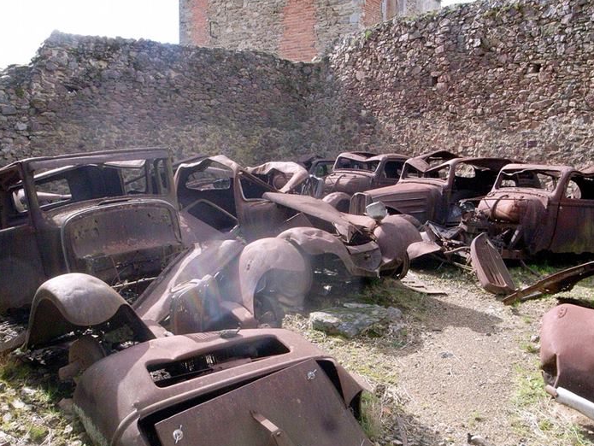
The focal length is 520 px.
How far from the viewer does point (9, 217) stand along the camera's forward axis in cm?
519

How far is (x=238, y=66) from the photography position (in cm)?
1445

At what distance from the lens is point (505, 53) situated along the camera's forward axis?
11524 mm

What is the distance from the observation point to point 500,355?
420cm

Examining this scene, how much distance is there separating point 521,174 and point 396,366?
5.52m

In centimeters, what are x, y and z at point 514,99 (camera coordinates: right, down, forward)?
(484, -275, 1148)

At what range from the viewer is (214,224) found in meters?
6.58

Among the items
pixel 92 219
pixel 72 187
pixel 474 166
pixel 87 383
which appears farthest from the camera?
pixel 474 166

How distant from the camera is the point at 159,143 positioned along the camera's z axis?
12.8 meters

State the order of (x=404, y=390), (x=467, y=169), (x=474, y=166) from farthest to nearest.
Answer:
(x=467, y=169) > (x=474, y=166) > (x=404, y=390)

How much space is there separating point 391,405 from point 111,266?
2.47 metres

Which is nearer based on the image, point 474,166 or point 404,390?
point 404,390

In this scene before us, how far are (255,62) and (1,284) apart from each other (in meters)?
11.7

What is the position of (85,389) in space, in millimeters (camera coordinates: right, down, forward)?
(-1100, 863, 2684)

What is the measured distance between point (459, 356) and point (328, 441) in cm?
199

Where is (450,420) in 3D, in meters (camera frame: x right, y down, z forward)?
(0.94, 1.21, 3.15)

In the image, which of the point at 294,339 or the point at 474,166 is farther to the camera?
the point at 474,166

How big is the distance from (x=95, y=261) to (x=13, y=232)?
2.72ft

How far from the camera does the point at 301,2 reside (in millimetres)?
18007

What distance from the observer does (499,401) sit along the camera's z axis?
340cm

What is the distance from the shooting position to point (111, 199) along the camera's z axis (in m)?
4.71

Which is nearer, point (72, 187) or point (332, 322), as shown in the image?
point (332, 322)

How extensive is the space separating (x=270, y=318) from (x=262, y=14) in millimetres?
16701
